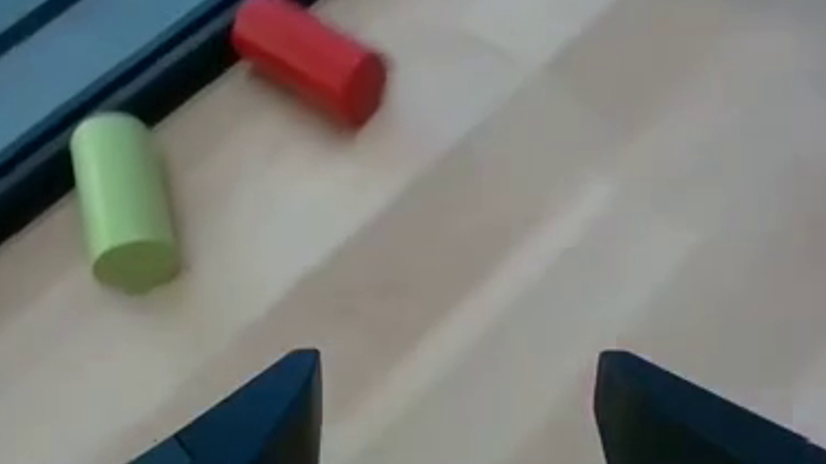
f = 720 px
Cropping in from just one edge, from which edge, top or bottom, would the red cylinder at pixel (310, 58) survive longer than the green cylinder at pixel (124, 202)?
Bottom.

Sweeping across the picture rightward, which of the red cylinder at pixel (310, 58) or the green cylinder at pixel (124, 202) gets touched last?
The red cylinder.

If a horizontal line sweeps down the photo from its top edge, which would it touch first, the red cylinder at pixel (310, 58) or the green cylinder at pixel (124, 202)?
The red cylinder.

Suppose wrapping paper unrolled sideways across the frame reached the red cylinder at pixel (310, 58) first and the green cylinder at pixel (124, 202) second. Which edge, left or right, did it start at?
Right.

